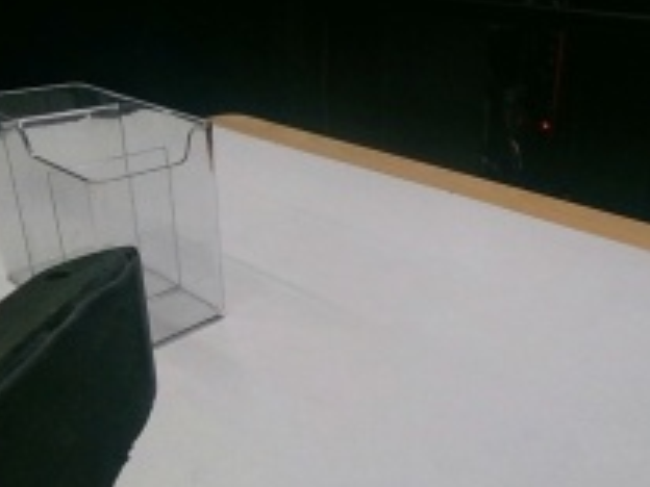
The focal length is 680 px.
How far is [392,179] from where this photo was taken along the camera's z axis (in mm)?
559

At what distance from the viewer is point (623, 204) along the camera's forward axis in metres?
1.757

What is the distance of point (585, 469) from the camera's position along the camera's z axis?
0.250m

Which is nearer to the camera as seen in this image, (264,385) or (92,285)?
(92,285)

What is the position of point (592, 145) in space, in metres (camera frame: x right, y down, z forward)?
(0.742, -0.274, 1.804)

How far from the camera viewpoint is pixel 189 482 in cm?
25.4

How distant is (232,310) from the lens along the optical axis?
366 millimetres

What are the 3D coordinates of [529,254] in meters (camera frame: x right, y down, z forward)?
(0.132, 0.007, 0.426)

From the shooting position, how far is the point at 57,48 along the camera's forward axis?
4.084 ft

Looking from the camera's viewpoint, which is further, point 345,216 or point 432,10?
point 432,10

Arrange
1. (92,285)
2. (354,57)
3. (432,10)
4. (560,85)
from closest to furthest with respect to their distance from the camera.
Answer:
(92,285), (432,10), (354,57), (560,85)

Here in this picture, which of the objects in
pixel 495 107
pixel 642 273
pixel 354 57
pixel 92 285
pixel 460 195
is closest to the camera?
pixel 92 285

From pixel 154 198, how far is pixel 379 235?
0.184 m

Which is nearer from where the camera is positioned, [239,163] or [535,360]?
[535,360]

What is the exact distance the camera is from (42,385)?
70 millimetres

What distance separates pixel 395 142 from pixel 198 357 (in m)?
1.497

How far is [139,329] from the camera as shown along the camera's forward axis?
87 mm

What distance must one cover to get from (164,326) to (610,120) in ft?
5.506

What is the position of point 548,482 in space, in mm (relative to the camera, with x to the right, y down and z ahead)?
(83, 89, 246)

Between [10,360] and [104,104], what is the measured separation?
33.9 cm

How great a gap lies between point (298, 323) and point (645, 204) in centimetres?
160.8

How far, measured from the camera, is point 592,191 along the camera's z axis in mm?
1838

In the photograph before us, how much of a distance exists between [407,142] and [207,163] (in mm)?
1478
